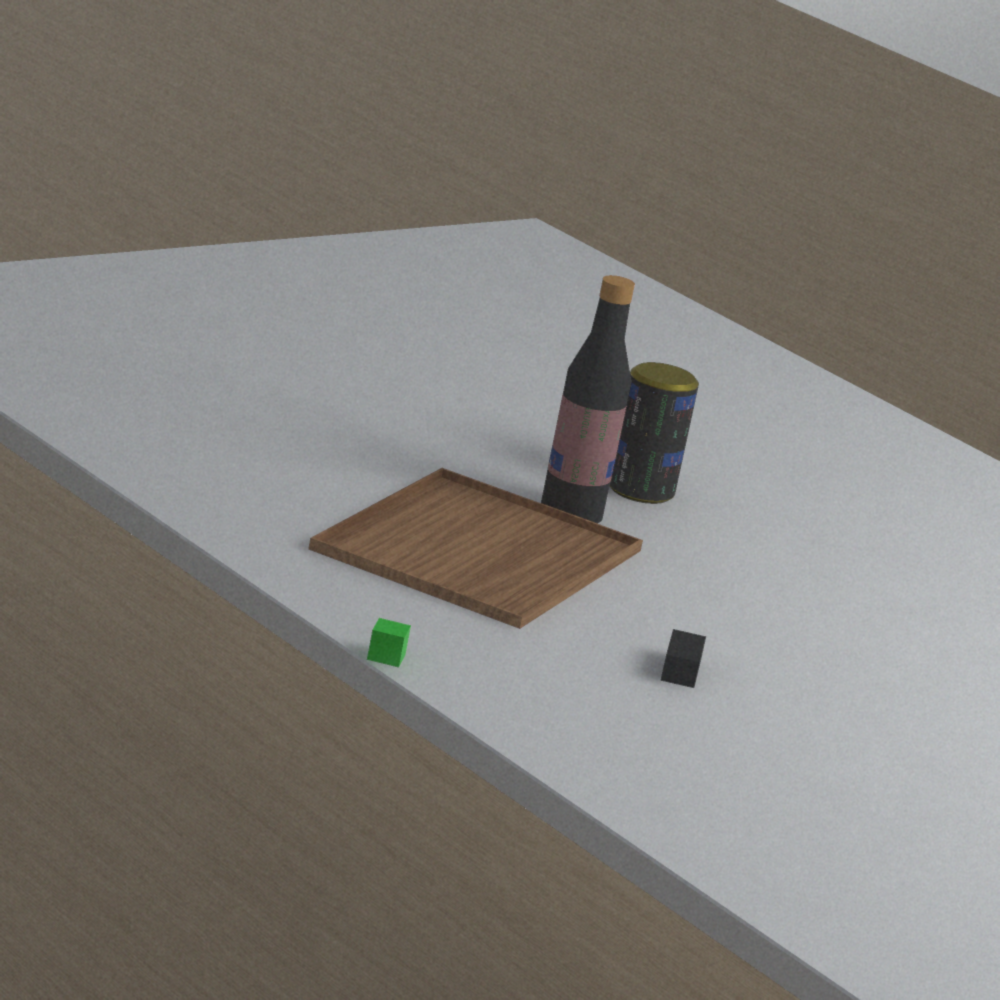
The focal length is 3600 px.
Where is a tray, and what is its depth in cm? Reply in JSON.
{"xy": [477, 546], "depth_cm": 324.2}
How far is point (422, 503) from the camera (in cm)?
331.4
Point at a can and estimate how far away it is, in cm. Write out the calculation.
Location: (654, 432)
Edge pixels: (642, 502), (667, 364)
Apparent size = sqrt((667 - 642)^2 + (502 - 364)^2) = 140 px
Physical size: about 13.4 cm
Depth = focal length * physical size / apparent size = 3600 * 13.4 / 140 = 344.6 cm
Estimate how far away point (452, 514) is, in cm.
330.2
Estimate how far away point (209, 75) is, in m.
7.450
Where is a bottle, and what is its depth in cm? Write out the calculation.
Location: (592, 410)
Edge pixels: (570, 513), (620, 276)
Apparent size = sqrt((620 - 570)^2 + (513 - 276)^2) = 242 px
Physical size: about 22.7 cm
Depth = focal length * physical size / apparent size = 3600 * 22.7 / 242 = 337.7 cm
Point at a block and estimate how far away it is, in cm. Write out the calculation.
Location: (388, 642)
Edge pixels: (384, 663), (393, 621)
Apparent size = sqrt((393 - 384)^2 + (663 - 621)^2) = 43 px
Physical size: about 3.6 cm
Depth = focal length * physical size / apparent size = 3600 * 3.6 / 43 = 301.4 cm
